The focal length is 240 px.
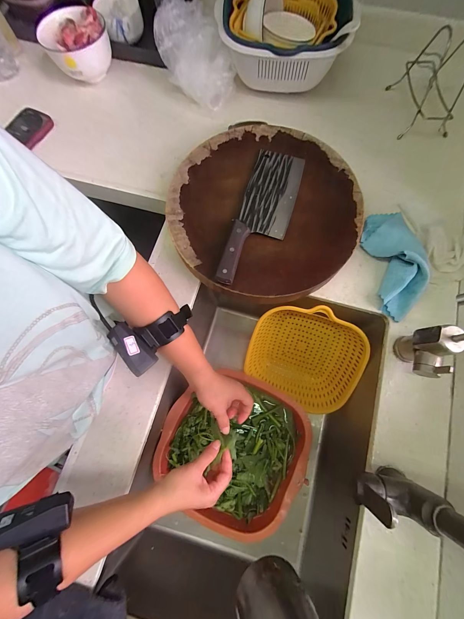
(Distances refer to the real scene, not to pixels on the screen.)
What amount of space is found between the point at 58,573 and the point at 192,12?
0.917 m

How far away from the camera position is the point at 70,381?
25.3 cm

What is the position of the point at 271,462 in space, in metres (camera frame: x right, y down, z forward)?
(0.082, 0.314, 0.469)

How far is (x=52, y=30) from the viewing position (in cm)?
59.2

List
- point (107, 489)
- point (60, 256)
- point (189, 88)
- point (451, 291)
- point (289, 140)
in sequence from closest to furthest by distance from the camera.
point (60, 256) → point (107, 489) → point (451, 291) → point (289, 140) → point (189, 88)

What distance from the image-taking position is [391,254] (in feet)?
1.409

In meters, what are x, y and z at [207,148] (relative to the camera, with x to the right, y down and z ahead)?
(-0.047, -0.323, 0.519)

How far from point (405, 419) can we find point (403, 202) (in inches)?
16.46

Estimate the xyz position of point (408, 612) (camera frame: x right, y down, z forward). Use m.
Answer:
(0.248, 0.427, 0.301)

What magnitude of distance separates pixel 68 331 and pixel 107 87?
2.323ft

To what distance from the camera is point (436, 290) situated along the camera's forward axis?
441 mm

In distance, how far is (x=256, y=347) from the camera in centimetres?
55.8

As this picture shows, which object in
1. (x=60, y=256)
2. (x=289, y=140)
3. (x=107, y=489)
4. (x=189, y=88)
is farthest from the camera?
(x=189, y=88)

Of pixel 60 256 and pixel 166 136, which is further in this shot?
pixel 166 136

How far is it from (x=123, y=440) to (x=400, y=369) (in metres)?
0.481

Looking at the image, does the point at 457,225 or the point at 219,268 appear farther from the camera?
the point at 457,225

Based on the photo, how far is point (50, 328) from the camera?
0.720ft

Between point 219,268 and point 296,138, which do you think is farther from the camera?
point 296,138

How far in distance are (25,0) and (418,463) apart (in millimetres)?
1288

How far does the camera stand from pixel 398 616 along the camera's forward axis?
300 mm

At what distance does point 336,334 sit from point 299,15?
2.290ft

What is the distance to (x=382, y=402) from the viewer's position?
39.2 cm

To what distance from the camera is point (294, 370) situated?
602 mm
